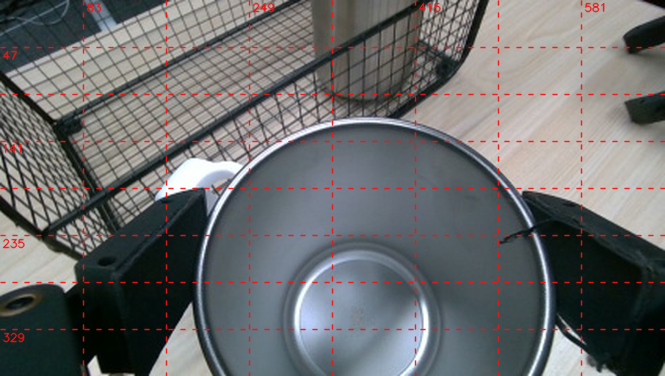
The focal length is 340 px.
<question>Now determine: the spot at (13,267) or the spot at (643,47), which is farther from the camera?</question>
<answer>It would be the spot at (643,47).</answer>
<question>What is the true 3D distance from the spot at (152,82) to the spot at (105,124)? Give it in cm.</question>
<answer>Somewhere around 6.2 cm.</answer>
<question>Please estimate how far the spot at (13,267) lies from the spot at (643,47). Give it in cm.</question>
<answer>Somewhere around 56.4 cm.</answer>
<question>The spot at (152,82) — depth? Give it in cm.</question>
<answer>It's roughly 33.8 cm from the lens.</answer>
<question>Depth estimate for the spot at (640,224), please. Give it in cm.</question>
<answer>The depth is 24.0 cm.</answer>
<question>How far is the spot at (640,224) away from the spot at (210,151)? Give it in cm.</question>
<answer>32.9 cm</answer>
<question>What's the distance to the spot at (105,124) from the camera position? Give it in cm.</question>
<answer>Roughly 30.9 cm from the viewpoint.</answer>
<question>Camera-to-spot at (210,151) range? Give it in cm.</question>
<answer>It's 28.6 cm away.</answer>
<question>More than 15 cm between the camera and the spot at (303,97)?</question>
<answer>Yes</answer>
